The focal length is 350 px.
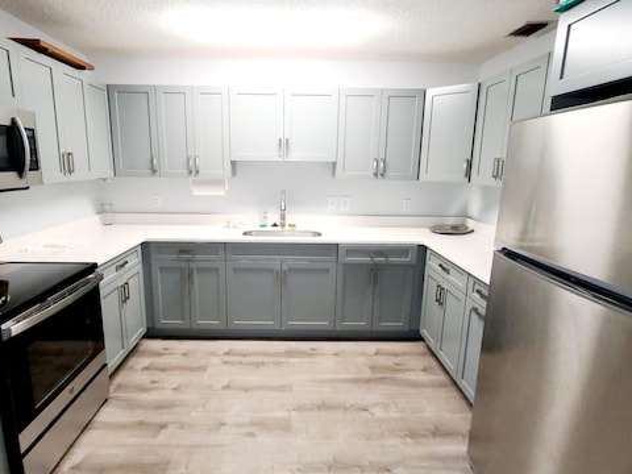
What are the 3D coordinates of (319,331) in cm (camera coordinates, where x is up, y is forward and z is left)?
(-81, 305, -2)

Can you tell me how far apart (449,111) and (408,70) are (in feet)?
2.24

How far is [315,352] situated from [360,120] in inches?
77.3

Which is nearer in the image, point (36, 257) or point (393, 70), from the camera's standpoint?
point (36, 257)

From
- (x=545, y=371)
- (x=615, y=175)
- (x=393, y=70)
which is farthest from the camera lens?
(x=393, y=70)

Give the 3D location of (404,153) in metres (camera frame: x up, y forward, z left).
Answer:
(0.71, 3.08, -0.75)

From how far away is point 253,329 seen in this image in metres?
3.00

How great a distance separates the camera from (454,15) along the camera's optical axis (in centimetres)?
221

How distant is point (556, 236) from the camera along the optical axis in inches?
47.2

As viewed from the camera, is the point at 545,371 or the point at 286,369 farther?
the point at 286,369

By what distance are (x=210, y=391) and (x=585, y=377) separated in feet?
6.70

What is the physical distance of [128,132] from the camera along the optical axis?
114 inches

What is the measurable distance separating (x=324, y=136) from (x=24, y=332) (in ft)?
7.93

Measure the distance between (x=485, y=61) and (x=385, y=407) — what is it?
302 cm

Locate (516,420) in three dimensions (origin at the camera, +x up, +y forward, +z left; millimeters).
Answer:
(-704, 1408, -764)

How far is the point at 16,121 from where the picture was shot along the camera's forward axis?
168cm

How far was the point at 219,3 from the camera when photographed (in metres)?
2.00

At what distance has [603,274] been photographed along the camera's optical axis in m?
1.04

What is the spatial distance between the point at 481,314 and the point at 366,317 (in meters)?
1.12

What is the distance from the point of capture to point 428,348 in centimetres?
301

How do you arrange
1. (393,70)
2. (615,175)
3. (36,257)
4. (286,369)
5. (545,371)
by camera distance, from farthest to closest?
(393,70), (286,369), (36,257), (545,371), (615,175)

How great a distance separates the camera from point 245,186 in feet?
10.9

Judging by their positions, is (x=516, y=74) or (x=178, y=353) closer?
(x=516, y=74)
